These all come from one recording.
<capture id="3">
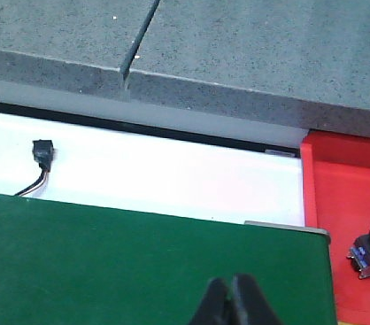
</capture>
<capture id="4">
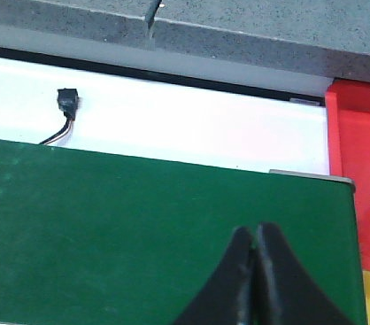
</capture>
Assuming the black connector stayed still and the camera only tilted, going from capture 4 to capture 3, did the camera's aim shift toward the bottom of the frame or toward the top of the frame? toward the top of the frame
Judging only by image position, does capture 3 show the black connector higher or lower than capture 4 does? lower
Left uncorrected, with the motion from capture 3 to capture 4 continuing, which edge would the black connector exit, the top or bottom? top
